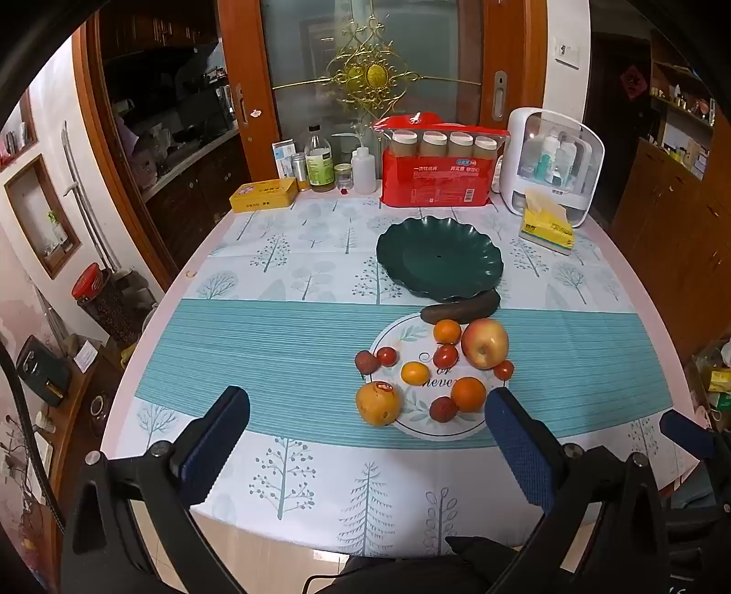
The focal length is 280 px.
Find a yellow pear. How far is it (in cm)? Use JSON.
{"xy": [377, 404], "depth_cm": 30.0}
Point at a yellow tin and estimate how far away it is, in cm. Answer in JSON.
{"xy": [263, 194], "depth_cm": 68.1}
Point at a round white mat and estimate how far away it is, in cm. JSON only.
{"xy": [413, 418], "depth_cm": 33.1}
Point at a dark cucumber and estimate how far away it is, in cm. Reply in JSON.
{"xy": [461, 308], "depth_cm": 40.4}
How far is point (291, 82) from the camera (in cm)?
59.0
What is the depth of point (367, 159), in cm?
65.5
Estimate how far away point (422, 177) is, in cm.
58.7
